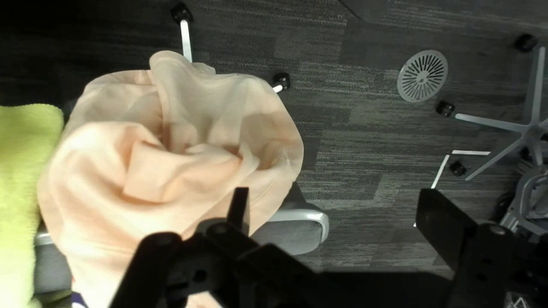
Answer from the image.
measured distance point (235,66) to the yellow towel @ (26,192) (inches) ... 42
camera-nearest of the yellow towel @ (26,192) and point (162,22) ... yellow towel @ (26,192)
deeper object, point (235,66) vs point (461,175) ... point (461,175)
